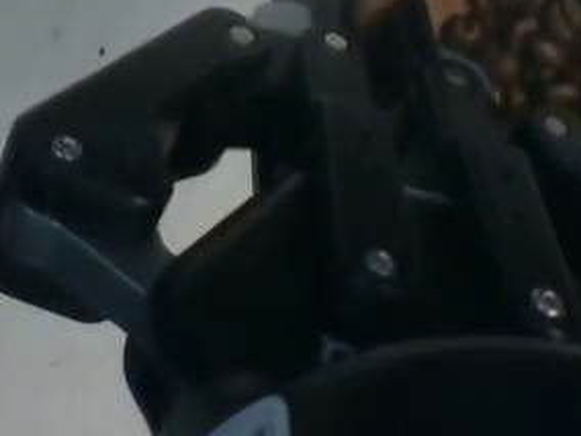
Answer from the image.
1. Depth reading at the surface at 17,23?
Maybe 41.1cm.
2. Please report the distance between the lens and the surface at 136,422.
Its depth is about 51.7cm.
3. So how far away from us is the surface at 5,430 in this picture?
I'd say 50.2cm.
